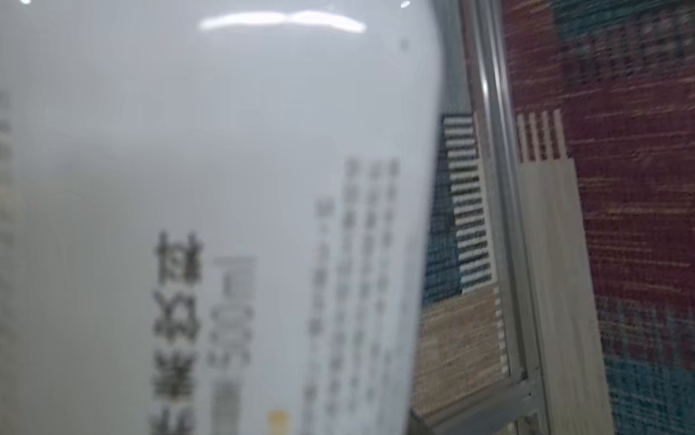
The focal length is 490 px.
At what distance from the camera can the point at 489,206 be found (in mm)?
771

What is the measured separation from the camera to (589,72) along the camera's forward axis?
68.8 cm

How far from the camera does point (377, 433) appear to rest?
79mm

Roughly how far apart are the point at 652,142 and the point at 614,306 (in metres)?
0.185

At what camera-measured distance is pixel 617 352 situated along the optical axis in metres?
0.735

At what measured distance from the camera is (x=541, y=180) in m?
0.751

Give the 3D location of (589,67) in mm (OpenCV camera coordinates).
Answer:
(273, -174, 687)

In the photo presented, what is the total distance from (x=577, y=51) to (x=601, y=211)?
0.590ft

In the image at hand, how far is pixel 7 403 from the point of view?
60 millimetres

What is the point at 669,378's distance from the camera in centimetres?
70.8

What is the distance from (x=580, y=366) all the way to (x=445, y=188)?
0.258 m

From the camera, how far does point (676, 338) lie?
27.30 inches

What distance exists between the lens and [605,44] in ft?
2.202

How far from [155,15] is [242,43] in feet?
0.034

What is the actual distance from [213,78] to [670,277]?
2.364 feet

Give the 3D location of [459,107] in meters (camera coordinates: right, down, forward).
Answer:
(0.140, -0.142, 0.729)

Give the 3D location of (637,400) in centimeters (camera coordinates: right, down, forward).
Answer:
(30.5, 18.2, 73.3)
